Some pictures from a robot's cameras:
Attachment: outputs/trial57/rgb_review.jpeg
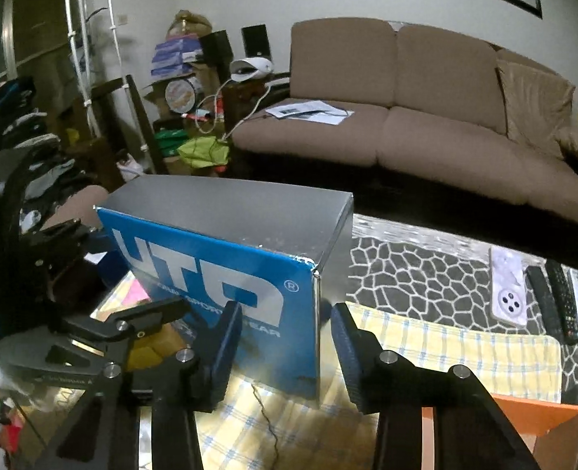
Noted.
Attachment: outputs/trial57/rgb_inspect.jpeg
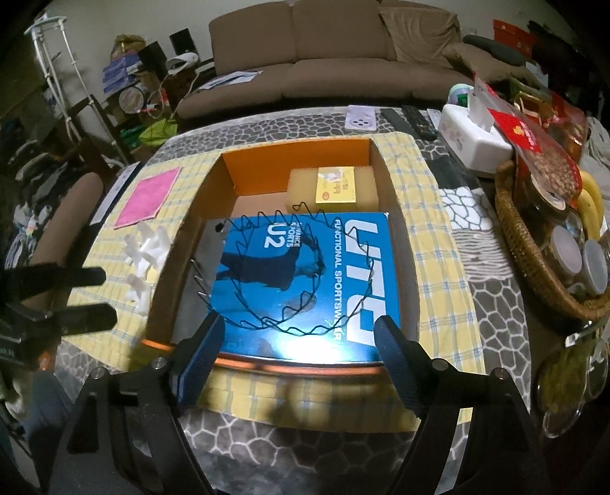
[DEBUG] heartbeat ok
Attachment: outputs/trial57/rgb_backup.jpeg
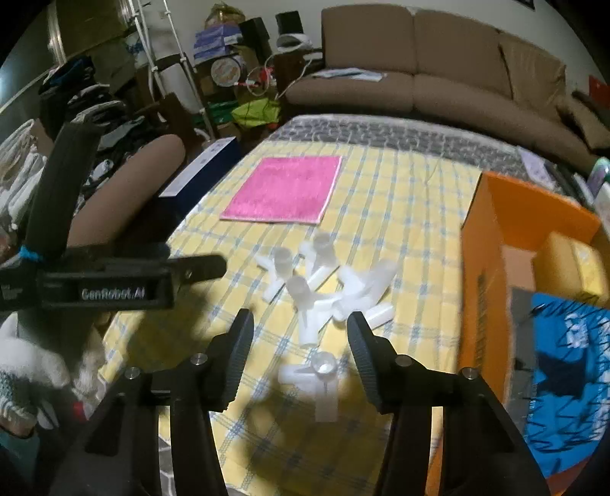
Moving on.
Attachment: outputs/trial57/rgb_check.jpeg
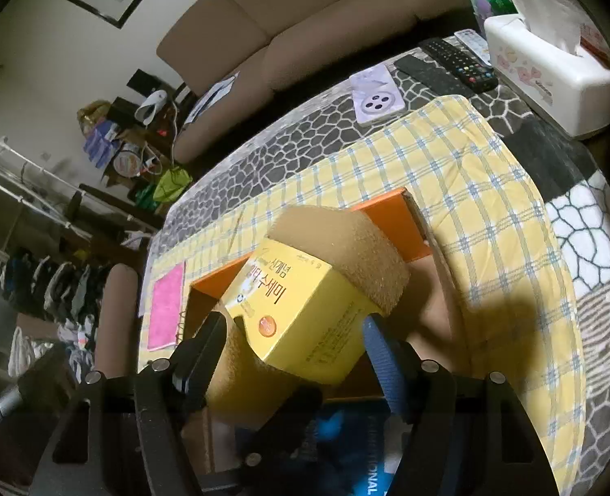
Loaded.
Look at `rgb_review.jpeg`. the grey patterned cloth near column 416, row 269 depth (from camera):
14 in.
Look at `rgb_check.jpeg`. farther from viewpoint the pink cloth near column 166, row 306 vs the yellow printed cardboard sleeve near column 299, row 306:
The pink cloth.
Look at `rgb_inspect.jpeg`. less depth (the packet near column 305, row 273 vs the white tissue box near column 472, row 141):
The packet.
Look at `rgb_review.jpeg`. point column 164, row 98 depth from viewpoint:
50 in.
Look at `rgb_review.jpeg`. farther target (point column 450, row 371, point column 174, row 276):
Point column 174, row 276.
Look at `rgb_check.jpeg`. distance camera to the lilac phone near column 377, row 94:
13 in.
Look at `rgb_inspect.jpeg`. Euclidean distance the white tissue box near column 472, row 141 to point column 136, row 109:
78 in.
